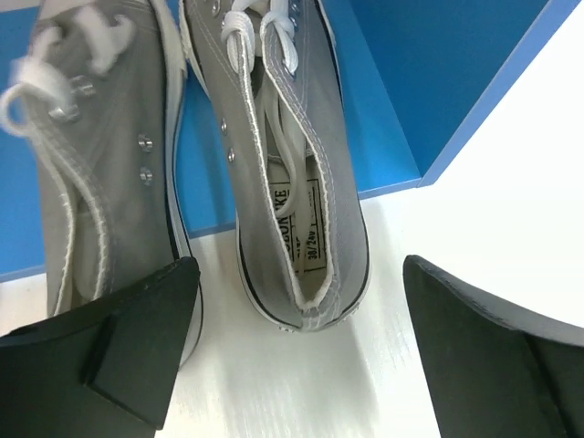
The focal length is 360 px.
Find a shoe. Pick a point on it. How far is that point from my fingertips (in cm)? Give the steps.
Where the fingertips would meet: at (298, 265), depth ≈ 14.9 cm
Shoe: at (260, 55), depth ≈ 14.1 cm
Ahead = object depth − fingertip depth = 14.1 − 14.9 = -0.8 cm
Right of the fingertips ≈ -1.5 cm
Down from the fingertips ≈ -8.5 cm
Distance = √(ahead² + right² + down²) = √((-0.8)² + (-1.5)² + (-8.5)²) = 8.7 cm
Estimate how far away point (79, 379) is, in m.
0.07
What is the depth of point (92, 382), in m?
0.08
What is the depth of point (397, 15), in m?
0.19
